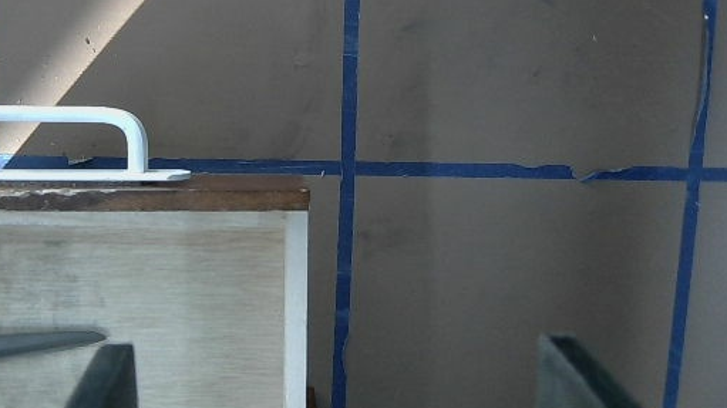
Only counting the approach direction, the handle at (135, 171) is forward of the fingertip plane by 144 millimeters.
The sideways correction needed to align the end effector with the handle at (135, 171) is 81 millimeters left.
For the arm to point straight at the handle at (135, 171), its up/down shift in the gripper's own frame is 16 millimeters up.
